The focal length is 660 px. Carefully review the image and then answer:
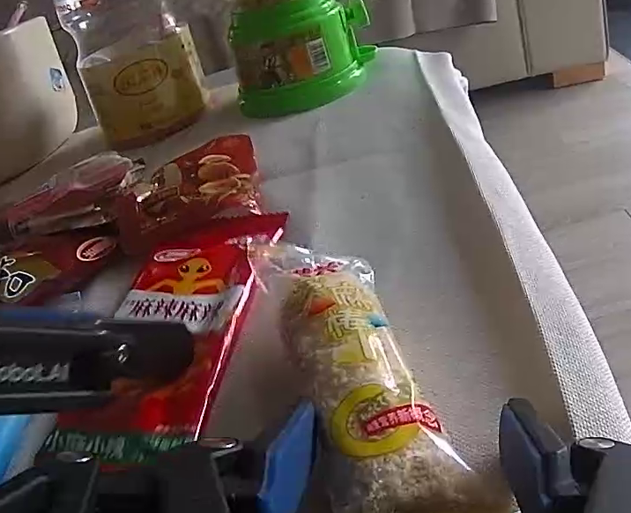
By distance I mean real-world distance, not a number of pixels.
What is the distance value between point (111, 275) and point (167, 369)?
111mm

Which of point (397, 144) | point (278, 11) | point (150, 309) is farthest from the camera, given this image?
point (278, 11)

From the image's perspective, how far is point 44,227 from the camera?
314mm

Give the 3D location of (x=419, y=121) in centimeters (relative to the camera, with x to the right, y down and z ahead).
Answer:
(5.3, -7.0, 33.2)

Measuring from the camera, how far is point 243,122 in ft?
1.325

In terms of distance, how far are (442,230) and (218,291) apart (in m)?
0.087

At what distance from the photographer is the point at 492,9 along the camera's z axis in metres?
1.403

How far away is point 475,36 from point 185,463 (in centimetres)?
153.0

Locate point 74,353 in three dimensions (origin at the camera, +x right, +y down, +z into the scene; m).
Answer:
(-0.063, 0.025, 0.162)

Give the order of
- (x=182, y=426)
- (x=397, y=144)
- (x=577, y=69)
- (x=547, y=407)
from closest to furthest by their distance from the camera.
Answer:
(x=547, y=407)
(x=182, y=426)
(x=397, y=144)
(x=577, y=69)

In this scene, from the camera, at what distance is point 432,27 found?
1444mm

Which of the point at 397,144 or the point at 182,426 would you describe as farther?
the point at 397,144

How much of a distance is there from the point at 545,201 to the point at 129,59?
956mm

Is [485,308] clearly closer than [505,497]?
No

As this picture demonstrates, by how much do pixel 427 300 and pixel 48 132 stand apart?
0.350 metres

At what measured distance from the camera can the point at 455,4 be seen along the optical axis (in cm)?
141.3

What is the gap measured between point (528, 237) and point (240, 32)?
9.76 inches

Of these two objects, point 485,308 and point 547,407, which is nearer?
point 547,407

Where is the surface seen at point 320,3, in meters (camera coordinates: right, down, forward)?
(0.000, -0.154, 0.381)

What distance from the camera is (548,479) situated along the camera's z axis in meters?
0.098

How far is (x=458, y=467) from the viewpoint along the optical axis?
133 millimetres

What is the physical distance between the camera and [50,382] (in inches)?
6.12

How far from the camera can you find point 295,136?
0.361m
